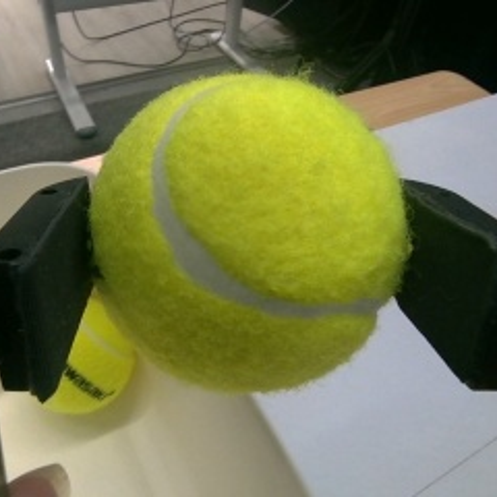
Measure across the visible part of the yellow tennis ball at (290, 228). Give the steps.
Real size ~ 6.7 cm
Edge pixels: (94, 247), (405, 217)
Size in the image = sqrt((405 - 94)**2 + (247 - 217)**2) = 312 px
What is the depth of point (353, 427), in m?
0.28
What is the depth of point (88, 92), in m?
1.77
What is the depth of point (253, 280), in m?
0.08
